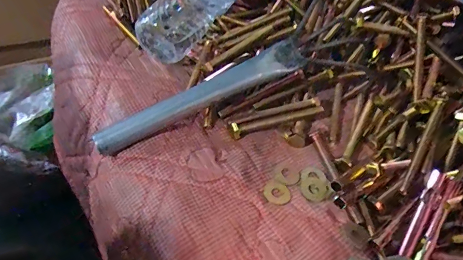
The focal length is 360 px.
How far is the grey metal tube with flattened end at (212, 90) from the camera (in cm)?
35.1
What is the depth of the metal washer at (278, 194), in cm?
32.1
